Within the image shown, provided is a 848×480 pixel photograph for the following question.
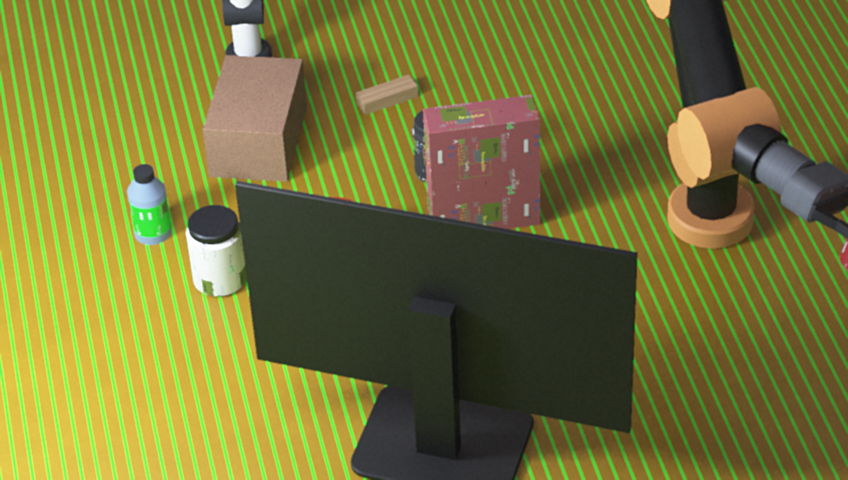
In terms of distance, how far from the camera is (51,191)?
11.420 feet

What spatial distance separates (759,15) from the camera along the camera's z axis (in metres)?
3.731

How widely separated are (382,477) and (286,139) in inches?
25.44

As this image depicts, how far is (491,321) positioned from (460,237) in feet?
0.465

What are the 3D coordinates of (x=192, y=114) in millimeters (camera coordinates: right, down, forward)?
(-366, -198, 3601)

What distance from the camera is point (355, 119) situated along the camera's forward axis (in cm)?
357.8

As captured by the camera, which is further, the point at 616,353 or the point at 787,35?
the point at 787,35

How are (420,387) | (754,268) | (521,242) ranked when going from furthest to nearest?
1. (754,268)
2. (420,387)
3. (521,242)

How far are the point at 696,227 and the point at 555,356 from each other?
51.6 cm

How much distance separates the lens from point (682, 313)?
127.56 inches

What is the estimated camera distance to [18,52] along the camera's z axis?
373.3cm

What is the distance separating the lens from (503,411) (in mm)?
3103

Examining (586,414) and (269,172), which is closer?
(586,414)

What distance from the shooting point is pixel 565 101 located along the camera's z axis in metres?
3.590

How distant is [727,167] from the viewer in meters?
2.966

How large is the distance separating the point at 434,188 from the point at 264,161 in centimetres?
30.0

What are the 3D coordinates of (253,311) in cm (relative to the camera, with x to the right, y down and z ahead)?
(-22.4, 9.4, 300.0)

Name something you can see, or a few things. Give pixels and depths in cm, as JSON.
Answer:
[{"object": "jar", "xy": [216, 250], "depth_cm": 323.1}, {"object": "block", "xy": [387, 94], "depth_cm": 358.5}]
